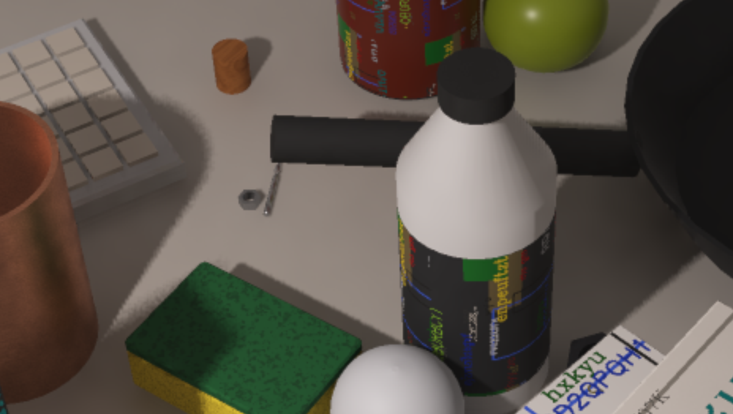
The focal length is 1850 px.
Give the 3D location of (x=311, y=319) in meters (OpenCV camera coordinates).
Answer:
(-0.024, 0.050, 0.815)

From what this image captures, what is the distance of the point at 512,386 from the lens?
802 millimetres

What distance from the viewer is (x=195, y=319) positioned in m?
0.818

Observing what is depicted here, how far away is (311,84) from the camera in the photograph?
38.10 inches

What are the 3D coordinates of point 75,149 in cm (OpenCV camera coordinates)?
(-14.6, -2.9, 91.8)

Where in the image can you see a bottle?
(479, 236)

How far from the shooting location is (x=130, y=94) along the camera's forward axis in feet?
3.111

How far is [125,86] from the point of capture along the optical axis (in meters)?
0.953

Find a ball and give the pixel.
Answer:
[397, 411]

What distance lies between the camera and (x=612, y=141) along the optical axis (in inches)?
33.97

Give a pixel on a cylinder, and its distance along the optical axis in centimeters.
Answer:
[231, 67], 95.1 centimeters

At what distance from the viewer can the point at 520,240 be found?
0.737 m

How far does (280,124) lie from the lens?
83.9 centimetres

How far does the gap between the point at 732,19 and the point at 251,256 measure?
27.6cm
